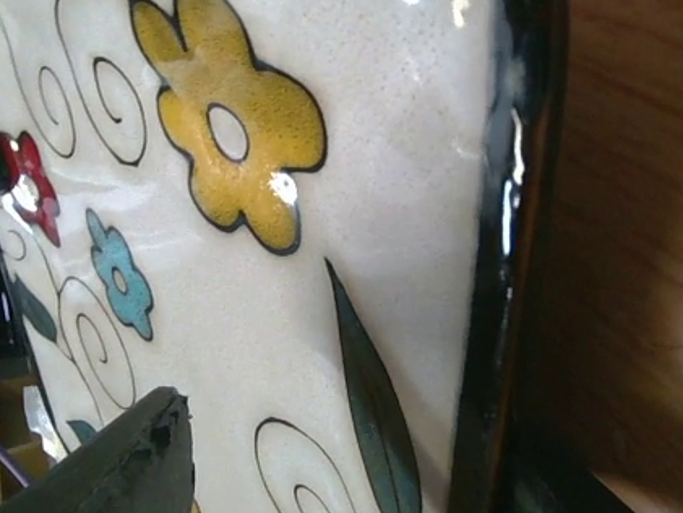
The z-distance from the camera to the spot at <166, 140> is 12.3 centimeters.
Measured in 3D, the distance from the spot at <94, 125> to the spot at <166, 140> is 3.3 centimeters.
The depth of the spot at <344, 317> is 9.7 centimeters.
Along the camera's viewing axis, the spot at <305, 171> is 9.1 centimeters out.
Looking through the camera, the spot at <94, 125> is about 14.5 centimeters away.
The spot at <344, 317> and the spot at <416, 403> sit about 1.7 centimeters from each other.
